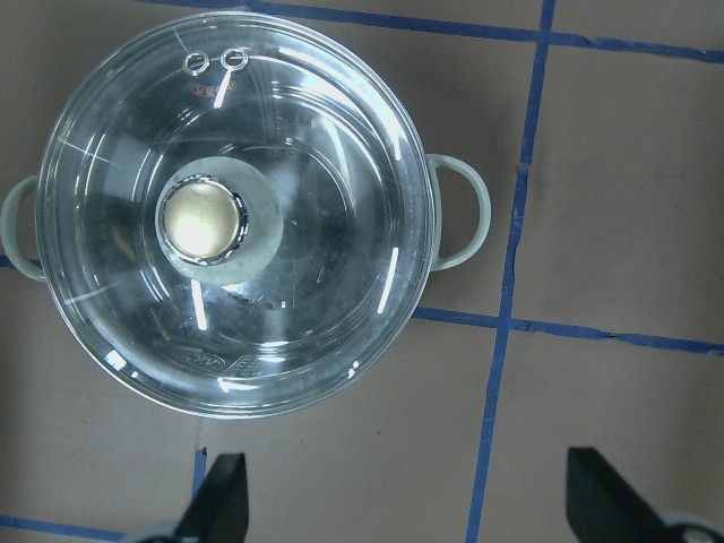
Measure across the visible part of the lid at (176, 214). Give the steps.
Physical size ≈ 24.1 cm
Edges: (37, 214), (432, 214)
Size in the image = 432 - 37 = 395 px
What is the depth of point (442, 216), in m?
0.443
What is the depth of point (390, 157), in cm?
32.2
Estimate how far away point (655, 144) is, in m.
0.431
